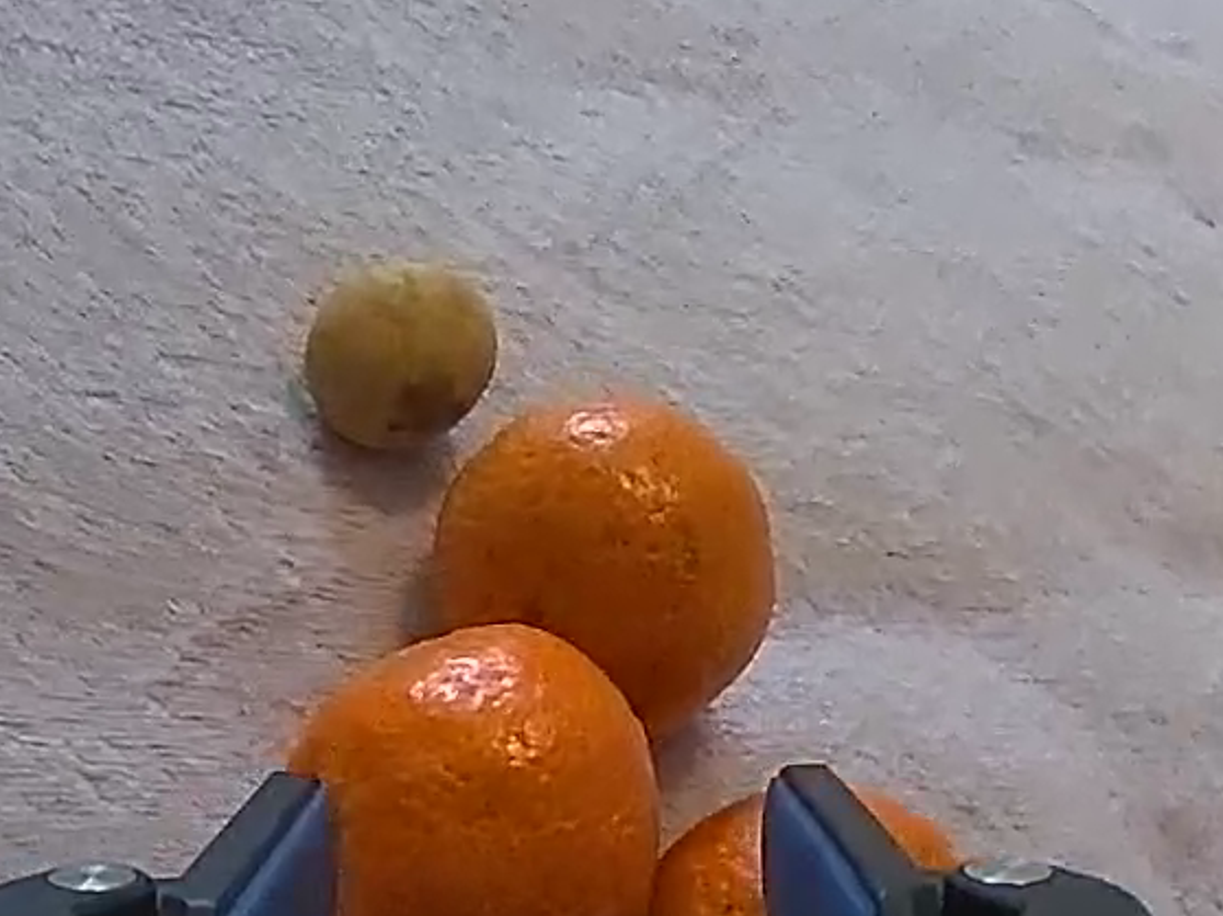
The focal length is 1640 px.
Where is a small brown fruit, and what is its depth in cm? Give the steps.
Position in the image: (399, 353)
Edges: (301, 358), (498, 358)
Size in the image = 498 − 301 = 197 px
Real size ≈ 2.8 cm
Distance = focal length × real size ÷ size in the image = 1640 × 2.8 ÷ 197 = 23.3 cm
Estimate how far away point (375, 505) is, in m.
0.236
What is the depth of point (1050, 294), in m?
0.333
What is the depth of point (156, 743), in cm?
20.1
